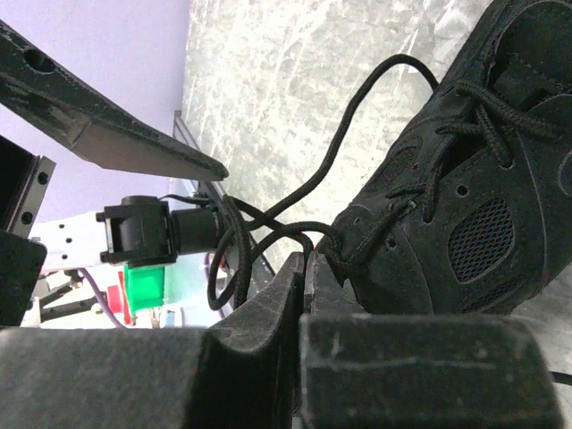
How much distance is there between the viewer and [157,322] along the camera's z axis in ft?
3.536

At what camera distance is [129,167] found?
18.9cm

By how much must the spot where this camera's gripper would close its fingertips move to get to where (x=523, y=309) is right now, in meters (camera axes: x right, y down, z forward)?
(0.110, 0.030, 0.035)

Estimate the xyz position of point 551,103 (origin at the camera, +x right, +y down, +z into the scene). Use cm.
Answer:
(7.6, -3.2, 10.3)

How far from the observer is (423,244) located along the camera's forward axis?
5.08 inches

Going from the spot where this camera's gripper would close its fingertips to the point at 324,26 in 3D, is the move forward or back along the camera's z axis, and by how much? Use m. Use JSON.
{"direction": "forward", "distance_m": 0.166}

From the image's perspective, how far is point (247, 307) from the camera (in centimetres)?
9.1

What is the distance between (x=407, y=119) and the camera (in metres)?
0.244

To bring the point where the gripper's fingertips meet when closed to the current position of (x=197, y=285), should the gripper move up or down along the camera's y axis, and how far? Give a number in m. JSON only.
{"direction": "down", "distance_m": 0.112}

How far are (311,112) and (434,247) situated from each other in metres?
0.239

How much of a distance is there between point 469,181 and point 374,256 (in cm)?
4.3

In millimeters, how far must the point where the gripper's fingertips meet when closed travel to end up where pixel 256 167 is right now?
319

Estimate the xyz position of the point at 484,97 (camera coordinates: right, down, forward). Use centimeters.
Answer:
(6.3, -3.7, 11.6)

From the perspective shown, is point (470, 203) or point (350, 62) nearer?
point (470, 203)

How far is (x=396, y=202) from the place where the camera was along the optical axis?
0.449 feet

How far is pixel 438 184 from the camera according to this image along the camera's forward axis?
0.127 meters

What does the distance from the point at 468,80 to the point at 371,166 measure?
0.154 metres

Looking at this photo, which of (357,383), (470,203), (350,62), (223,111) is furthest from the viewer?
(223,111)

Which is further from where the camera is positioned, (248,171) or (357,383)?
(248,171)

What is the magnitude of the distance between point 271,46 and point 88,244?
0.298 meters

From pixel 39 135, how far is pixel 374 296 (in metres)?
0.699

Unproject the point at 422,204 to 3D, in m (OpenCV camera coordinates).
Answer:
(0.047, -0.004, 0.130)

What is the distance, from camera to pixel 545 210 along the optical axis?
111 millimetres

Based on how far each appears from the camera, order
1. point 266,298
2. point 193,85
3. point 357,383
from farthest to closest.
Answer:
point 193,85, point 266,298, point 357,383

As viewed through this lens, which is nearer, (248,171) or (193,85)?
(248,171)

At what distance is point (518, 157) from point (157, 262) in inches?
17.79

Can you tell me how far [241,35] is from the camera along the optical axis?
0.462 meters
